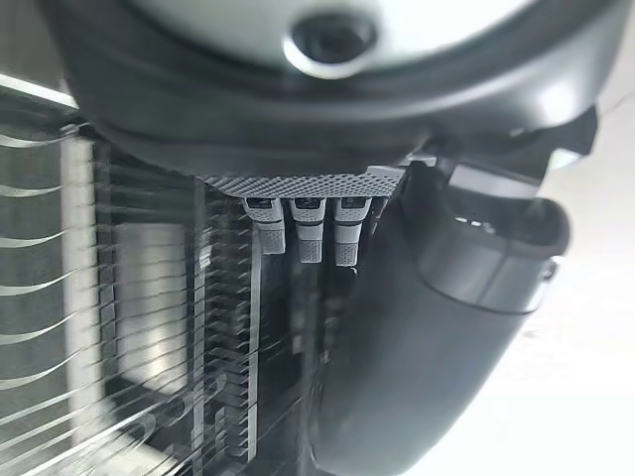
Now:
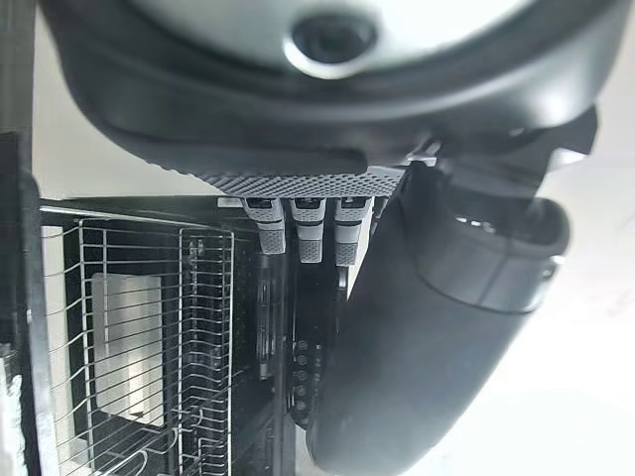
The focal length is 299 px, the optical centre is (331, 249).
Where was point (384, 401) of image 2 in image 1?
moved
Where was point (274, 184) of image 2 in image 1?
on the gripper
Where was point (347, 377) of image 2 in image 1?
on the gripper
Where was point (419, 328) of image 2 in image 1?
on the gripper
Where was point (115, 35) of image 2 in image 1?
on the gripper
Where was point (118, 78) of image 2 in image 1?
on the gripper
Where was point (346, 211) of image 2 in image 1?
moved
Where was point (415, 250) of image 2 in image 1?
on the gripper
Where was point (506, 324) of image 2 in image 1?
on the gripper
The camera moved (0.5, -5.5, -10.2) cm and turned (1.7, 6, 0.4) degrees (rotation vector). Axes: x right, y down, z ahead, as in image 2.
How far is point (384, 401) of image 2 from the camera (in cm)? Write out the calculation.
Match in image 1: it moved, so can't triangulate
Depth by eye ≈ 7.4 cm
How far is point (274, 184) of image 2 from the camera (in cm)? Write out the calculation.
Match in image 1: it moves with the camera, so can't triangulate
Depth by eye ≈ 10.4 cm
